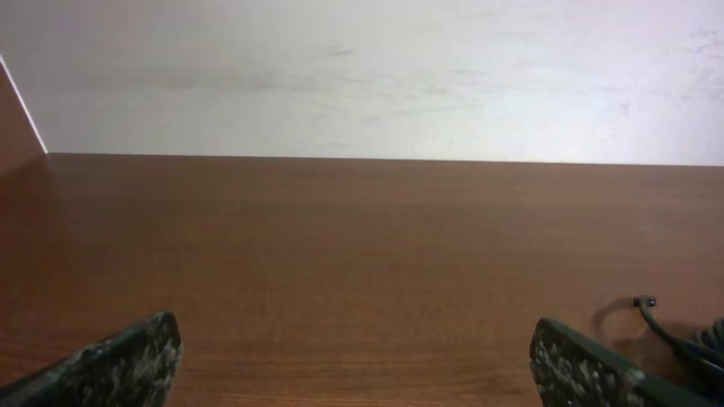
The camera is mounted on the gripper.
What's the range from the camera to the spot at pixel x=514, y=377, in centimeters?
Somewhere near 27.4 cm.

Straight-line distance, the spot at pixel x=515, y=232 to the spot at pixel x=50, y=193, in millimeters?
626 mm

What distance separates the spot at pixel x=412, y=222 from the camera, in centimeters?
Depth: 45.9 cm.

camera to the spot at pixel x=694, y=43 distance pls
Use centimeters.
I'd estimate 53.6 cm.

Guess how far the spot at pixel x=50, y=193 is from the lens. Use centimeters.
Somewhere near 50.8 cm.

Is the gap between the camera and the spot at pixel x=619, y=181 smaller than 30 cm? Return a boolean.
False

